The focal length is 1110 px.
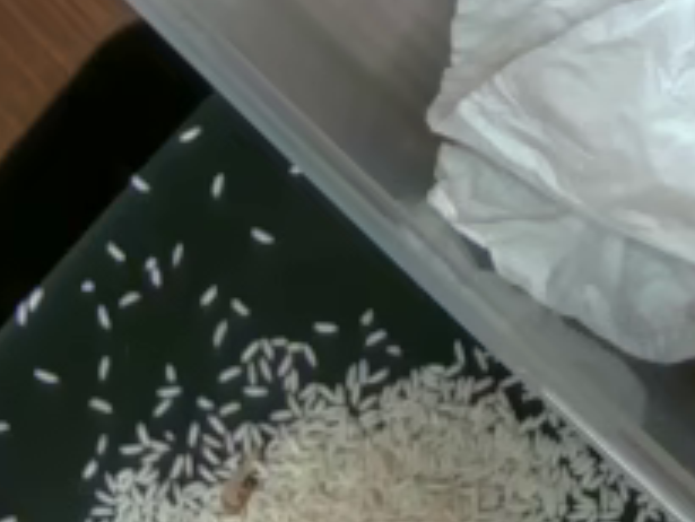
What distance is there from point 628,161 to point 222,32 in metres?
0.086

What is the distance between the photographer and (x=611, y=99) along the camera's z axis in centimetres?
23.0

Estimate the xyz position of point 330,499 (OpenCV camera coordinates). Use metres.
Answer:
(-0.003, 0.065, 0.312)

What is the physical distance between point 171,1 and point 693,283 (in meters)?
0.122

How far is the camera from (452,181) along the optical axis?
23.3 centimetres

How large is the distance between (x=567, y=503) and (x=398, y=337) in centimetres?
6.4

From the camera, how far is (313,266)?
1.043 feet

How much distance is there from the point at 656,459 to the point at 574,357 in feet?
0.100

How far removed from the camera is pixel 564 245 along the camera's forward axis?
229 millimetres

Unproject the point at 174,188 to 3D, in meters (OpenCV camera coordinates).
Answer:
(-0.047, -0.021, 0.333)

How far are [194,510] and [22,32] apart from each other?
15.1 centimetres

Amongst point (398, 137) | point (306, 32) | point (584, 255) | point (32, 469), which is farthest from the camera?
point (32, 469)

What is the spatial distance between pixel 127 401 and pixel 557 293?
0.150m

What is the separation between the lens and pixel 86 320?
0.341m

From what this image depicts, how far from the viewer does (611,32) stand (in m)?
0.232

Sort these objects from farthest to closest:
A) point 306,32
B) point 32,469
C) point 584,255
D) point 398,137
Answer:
point 32,469 > point 306,32 > point 398,137 > point 584,255

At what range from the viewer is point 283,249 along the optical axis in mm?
321

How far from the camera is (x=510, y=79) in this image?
0.754 ft

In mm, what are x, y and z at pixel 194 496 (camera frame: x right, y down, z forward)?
(-40, 65, 327)

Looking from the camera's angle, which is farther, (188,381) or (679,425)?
(188,381)

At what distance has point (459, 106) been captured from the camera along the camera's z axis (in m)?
0.229

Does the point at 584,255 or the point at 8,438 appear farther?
the point at 8,438

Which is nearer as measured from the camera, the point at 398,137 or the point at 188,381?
the point at 398,137
